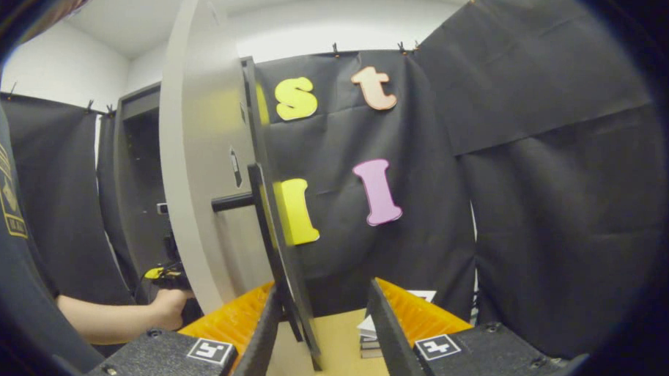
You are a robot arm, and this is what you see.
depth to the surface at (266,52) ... 1265 mm
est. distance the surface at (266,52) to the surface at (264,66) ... 162 mm
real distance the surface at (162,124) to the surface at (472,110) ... 1266 mm
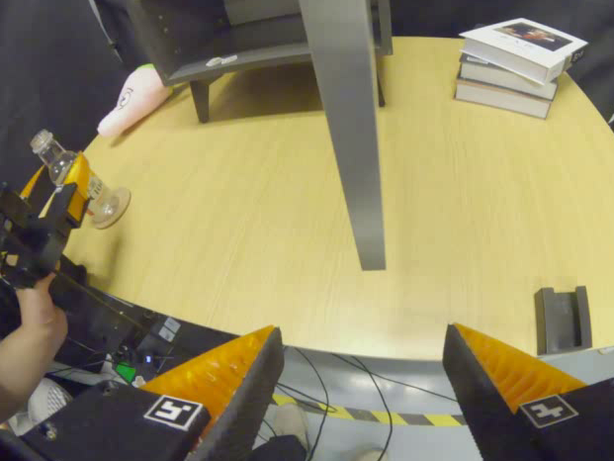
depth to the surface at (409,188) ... 344 mm
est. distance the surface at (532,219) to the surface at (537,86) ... 253 mm
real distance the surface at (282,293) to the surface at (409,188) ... 191 mm
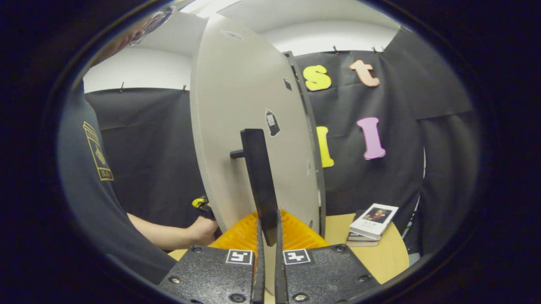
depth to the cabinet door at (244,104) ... 174 mm
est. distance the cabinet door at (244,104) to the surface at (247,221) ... 153 mm
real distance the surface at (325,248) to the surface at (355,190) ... 964 mm
